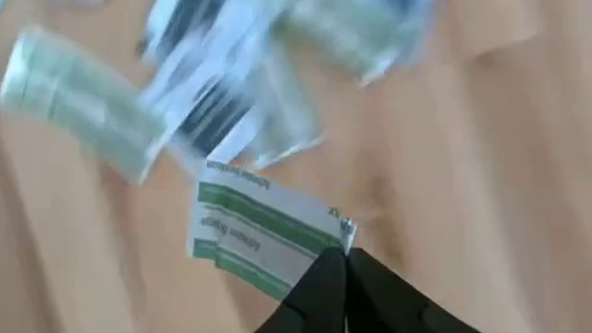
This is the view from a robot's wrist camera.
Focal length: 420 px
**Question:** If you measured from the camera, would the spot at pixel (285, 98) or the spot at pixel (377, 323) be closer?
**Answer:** spot at pixel (377, 323)

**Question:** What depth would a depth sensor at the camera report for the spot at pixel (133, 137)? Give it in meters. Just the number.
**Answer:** 0.208

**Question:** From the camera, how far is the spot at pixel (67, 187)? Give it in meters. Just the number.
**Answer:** 0.212

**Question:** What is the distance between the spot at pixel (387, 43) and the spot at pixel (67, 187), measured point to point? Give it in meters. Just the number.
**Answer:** 0.171

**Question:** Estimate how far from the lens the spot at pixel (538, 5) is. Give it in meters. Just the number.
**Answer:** 0.194

